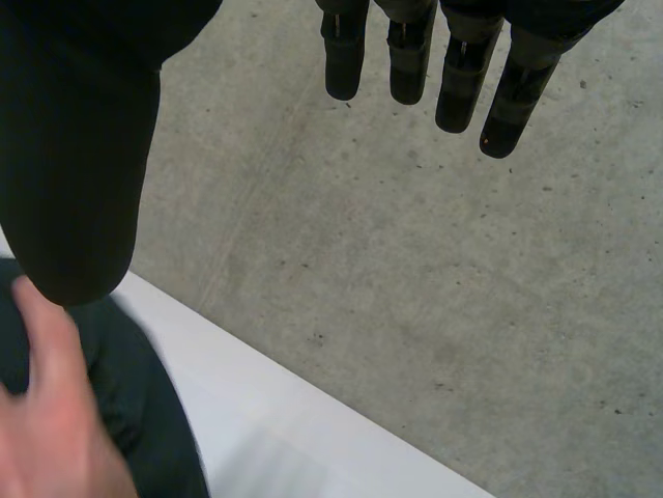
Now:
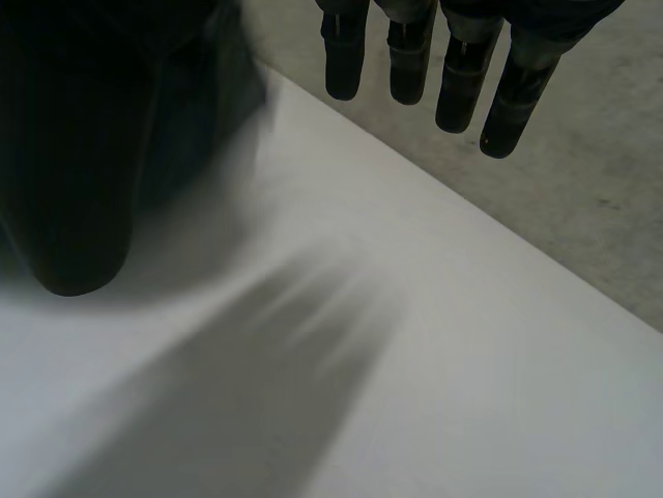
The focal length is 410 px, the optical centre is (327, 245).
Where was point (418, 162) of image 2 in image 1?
[272, 355]
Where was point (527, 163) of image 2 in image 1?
[371, 353]
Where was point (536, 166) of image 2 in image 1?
[378, 356]
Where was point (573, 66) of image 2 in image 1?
[392, 271]
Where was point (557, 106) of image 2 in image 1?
[386, 303]
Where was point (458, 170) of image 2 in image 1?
[311, 362]
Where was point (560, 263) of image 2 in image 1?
[416, 445]
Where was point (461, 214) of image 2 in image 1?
[314, 412]
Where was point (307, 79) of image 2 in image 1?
[160, 278]
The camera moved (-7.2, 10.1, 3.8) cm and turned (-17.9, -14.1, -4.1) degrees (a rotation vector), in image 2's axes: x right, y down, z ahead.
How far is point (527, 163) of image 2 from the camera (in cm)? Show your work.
Match in image 1: (371, 353)
Lens distortion: small
Without the rotation = (371, 353) rotated by (17.9, 14.1, 4.1) degrees = (472, 231)
Shift in y = 231 - 163 = 68 px
Pixels from centre = 231 - 245 = -14 px
Depth = (focal length × move down - pixels from centre × move ahead) / shift = (410 × 10.1 - (-14) × 3.8) / 68 = (4141 - (-53.2)) / 68 = 4194.2 / 68 = 61.7 cm
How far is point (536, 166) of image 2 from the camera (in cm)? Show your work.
Match in image 1: (378, 356)
Lens distortion: small
Without the rotation = (378, 356) rotated by (17.9, 14.1, 4.1) degrees = (479, 235)
Shift in y = 235 - 166 = 69 px
Pixels from centre = 235 - 245 = -10 px
Depth = (focal length × move down - pixels from centre × move ahead) / shift = (410 × 10.1 - (-10) × 3.8) / 69 = (4141 - (-38)) / 69 = 4179 / 69 = 60.6 cm
